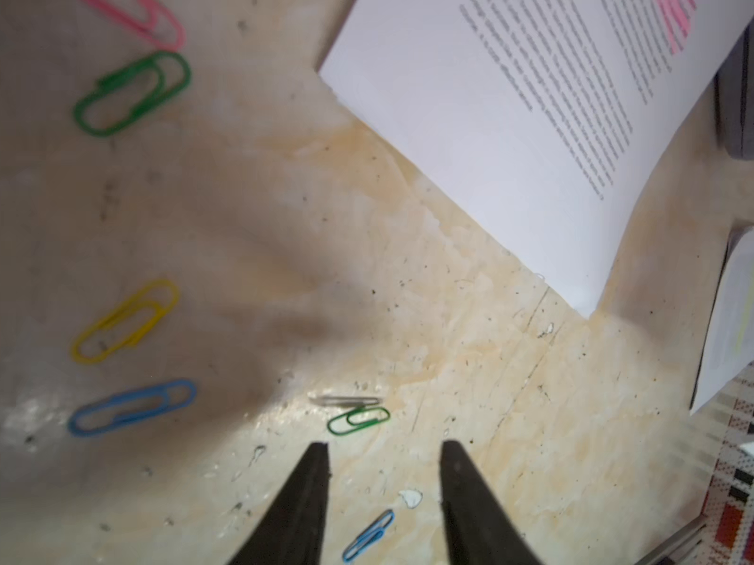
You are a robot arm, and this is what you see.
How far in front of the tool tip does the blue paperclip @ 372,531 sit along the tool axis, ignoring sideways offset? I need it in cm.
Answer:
1.9cm
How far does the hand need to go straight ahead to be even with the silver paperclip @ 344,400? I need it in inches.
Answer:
1.1in
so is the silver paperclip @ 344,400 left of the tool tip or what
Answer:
yes
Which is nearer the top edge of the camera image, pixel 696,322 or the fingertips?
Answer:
pixel 696,322
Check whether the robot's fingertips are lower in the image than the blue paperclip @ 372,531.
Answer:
no
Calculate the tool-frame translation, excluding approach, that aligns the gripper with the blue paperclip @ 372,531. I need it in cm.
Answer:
left by 0.5cm; down by 7.4cm
